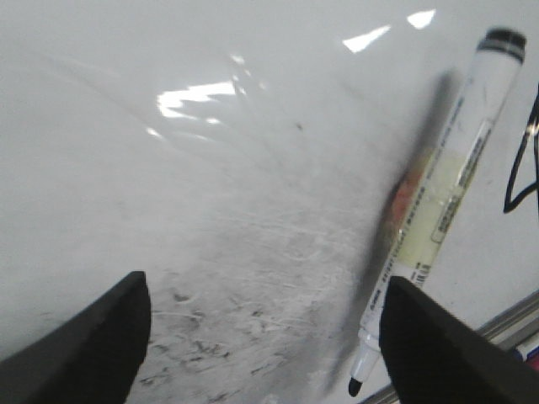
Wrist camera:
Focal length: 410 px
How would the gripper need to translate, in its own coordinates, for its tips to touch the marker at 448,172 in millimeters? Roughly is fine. right by 65 millimeters, up by 23 millimeters, forward by 44 millimeters
